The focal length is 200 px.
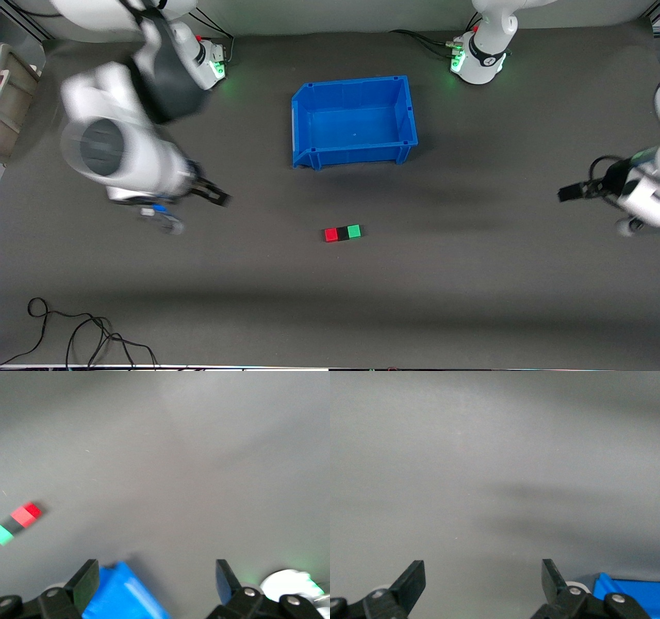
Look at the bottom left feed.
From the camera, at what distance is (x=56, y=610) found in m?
0.087

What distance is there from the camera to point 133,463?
1.605 feet

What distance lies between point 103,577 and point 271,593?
1.733ft

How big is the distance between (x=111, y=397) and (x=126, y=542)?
36.1 centimetres

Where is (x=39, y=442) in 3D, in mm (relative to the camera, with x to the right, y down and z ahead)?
(-283, -119, 439)

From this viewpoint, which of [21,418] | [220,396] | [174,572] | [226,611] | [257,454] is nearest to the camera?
[226,611]

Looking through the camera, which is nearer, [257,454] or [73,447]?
[73,447]

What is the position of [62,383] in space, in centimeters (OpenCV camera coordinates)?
(-21.8, -23.4, 41.4)

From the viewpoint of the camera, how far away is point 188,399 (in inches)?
18.30

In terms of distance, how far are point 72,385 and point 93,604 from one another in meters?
0.472

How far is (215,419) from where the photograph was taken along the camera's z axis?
490 millimetres

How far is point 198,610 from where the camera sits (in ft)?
2.215

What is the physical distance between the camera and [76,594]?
0.116 metres

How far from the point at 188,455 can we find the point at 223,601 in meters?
0.420

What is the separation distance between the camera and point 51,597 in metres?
0.101

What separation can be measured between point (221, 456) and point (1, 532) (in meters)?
0.555

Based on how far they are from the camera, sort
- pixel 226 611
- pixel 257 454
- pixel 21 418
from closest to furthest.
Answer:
pixel 226 611 → pixel 21 418 → pixel 257 454

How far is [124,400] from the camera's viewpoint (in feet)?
1.454

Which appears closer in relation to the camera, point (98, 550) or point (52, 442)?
point (52, 442)

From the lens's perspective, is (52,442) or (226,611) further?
(52,442)

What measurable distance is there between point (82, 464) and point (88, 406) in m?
0.129

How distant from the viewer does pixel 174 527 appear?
563mm

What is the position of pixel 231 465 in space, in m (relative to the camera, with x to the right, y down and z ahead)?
(0.176, -0.082, 0.536)
